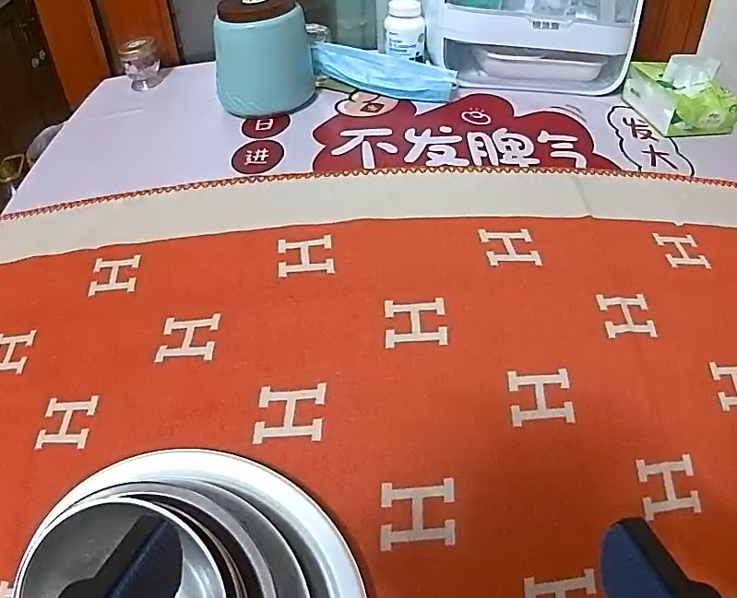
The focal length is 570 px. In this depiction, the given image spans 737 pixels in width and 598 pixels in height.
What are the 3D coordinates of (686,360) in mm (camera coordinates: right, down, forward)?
(253, 43, 398)

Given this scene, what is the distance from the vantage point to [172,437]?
36.7 cm

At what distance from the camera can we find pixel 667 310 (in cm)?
43.3

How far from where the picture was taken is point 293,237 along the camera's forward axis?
0.495 metres

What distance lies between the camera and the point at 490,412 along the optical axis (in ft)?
1.230

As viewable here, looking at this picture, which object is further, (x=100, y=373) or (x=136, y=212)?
(x=136, y=212)

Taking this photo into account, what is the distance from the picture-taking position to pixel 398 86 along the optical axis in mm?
643

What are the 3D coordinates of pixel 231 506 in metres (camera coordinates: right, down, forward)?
(-0.078, 0.115, 0.297)

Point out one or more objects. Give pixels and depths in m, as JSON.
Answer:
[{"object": "green tissue pack", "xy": [684, 99], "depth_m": 0.582}, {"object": "white plate", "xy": [334, 576], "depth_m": 0.287}, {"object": "orange cloth", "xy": [481, 345], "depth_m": 0.411}, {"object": "crumpled blue face mask", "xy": [385, 71], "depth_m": 0.638}, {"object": "pale blue canister", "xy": [265, 55], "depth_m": 0.578}]

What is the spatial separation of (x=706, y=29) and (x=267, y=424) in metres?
0.842

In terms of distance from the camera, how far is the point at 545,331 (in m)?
0.420

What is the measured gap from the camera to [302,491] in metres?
0.322

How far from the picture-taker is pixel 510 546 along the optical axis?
0.311 meters

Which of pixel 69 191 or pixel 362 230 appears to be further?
pixel 69 191

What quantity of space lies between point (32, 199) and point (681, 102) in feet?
2.514

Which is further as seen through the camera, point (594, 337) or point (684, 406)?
point (594, 337)

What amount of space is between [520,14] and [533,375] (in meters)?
0.432

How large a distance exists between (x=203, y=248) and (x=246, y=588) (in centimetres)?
32.7
